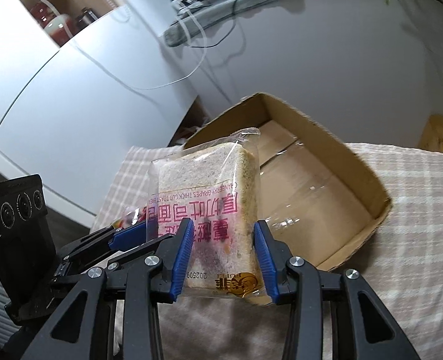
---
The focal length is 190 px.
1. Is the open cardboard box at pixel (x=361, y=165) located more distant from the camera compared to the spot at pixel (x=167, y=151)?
no
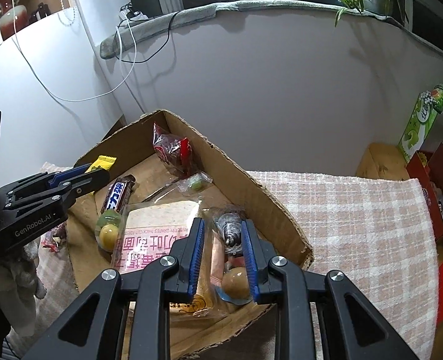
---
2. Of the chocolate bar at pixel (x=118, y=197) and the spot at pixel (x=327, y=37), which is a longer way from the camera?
spot at pixel (x=327, y=37)
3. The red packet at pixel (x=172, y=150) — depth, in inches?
8.3
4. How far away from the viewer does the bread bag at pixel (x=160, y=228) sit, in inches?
6.3
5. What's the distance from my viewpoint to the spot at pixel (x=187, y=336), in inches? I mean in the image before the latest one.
7.9
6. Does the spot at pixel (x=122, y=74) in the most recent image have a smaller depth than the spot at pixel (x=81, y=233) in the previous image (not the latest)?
no
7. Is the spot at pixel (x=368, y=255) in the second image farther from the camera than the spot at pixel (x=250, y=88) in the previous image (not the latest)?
no
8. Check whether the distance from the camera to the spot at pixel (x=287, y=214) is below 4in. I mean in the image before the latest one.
no
